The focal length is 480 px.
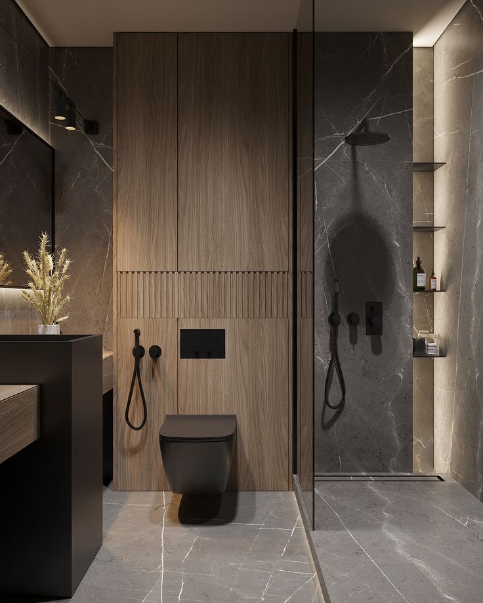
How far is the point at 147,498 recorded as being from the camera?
2.50 m

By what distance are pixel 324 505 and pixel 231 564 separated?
661 mm

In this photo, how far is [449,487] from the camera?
8.32 feet

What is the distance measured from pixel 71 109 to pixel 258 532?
7.42ft

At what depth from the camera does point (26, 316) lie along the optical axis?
254cm

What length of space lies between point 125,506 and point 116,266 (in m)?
1.23

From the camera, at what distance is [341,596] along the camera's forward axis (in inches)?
61.2

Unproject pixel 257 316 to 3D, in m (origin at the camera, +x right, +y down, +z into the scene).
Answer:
(0.09, 0.08, 2.60)

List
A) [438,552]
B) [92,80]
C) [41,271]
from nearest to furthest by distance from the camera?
[438,552] < [41,271] < [92,80]

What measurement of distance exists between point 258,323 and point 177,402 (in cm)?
61

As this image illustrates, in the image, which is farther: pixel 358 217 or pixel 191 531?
pixel 358 217

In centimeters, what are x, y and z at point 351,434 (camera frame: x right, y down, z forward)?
(63, 76, 274)

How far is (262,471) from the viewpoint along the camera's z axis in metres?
2.59

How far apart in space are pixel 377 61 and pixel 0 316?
244cm

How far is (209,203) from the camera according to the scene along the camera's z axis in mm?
2584

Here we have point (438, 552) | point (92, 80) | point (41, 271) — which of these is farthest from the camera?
point (92, 80)

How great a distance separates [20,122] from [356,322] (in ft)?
6.72

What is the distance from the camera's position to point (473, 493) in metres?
2.43

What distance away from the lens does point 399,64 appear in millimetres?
2730

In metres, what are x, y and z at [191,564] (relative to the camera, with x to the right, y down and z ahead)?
(-0.20, 1.02, 1.87)

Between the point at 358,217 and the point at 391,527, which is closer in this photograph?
the point at 391,527

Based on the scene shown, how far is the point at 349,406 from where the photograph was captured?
8.98 feet

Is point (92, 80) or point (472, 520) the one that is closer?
point (472, 520)
